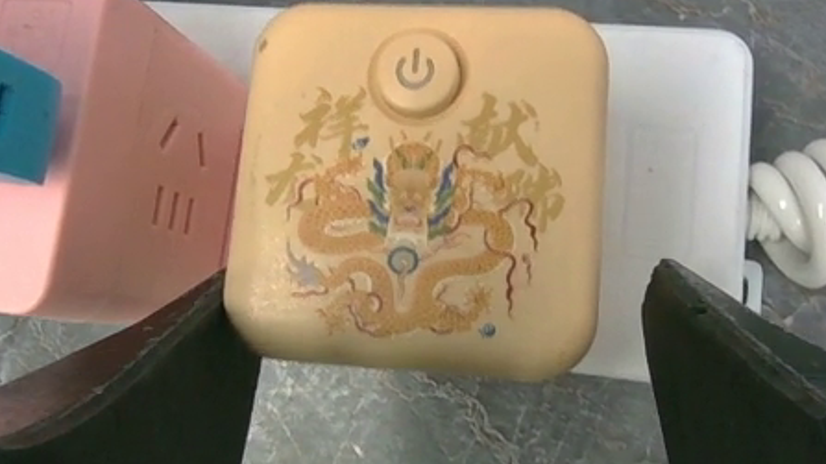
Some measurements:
**Question:** If the two vertical halves of the frame changed places, would the white power strip located at x=680, y=85 be found to the right of the centre line?
**Answer:** no

**Question:** In the camera's view, should the gripper head right or left to get from the pink adapter located at x=82, y=248 to the white power strip located at x=680, y=85?
**Answer:** right

**Question:** Turn this photo upside down. Is the pink adapter located at x=82, y=248 then to the left or right of the gripper?
**Answer:** right

